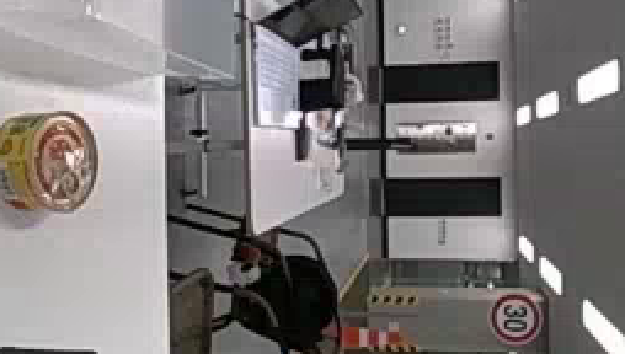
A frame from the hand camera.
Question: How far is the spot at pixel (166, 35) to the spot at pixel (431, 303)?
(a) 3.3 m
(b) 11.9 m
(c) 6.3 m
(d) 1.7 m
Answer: c

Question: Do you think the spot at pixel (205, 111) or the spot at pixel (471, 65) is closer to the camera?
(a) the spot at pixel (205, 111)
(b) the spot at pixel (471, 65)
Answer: a

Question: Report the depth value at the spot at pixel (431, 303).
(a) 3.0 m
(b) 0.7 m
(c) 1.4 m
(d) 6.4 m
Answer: d

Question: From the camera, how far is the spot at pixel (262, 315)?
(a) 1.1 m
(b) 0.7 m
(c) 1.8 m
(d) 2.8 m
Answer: c

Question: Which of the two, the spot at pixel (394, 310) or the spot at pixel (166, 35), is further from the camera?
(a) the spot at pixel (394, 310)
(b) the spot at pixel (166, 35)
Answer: a

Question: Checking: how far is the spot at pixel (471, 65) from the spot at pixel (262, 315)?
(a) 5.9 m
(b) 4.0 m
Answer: a

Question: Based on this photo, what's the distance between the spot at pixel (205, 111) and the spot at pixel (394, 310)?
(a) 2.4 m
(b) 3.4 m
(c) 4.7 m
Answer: c

